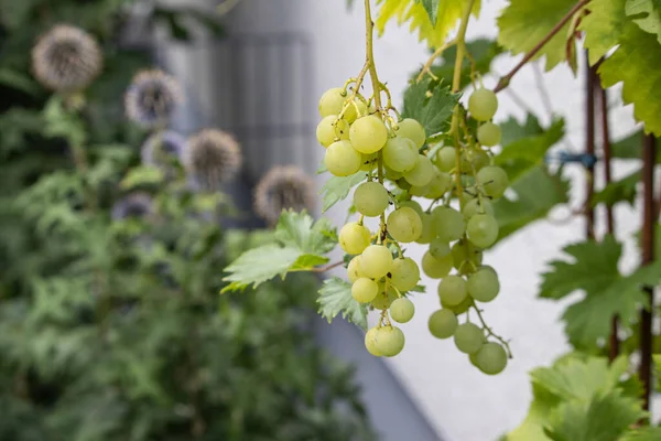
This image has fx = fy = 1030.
Q1. Set the gripper width for the serrated leaf located at (430, 105): how wide is it?
A1. That'd be about 2.5 centimetres.

Q2. How wide do my fingers need to spread to hold the green grape located at (368, 135)?
A2. Something like 1.5 centimetres.

Q3. what is distance between the green grape located at (368, 135) and the grape stem located at (492, 334)
A3. approx 14.4 centimetres

Q4. closer to camera: the green grape located at (368, 135) or the grape stem located at (492, 334)?
A4. The green grape is closer.

Q5. What distance is the serrated leaf located at (430, 105) from the camera at?
A5. 46.0 centimetres, roughly.

